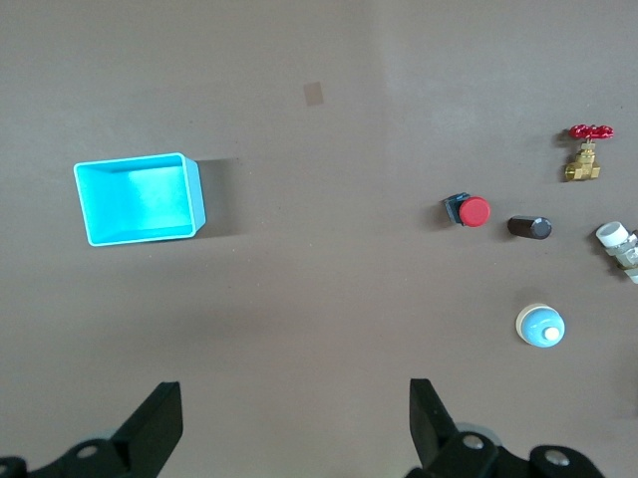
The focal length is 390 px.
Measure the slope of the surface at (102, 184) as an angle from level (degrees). 82°
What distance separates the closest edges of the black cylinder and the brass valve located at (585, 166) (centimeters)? 8 cm
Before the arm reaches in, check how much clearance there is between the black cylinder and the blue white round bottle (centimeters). 11 cm
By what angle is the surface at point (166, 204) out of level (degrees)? 0°
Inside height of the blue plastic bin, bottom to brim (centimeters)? 7 cm
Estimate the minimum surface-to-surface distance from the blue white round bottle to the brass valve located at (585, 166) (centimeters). 18 cm
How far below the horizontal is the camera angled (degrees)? 81°
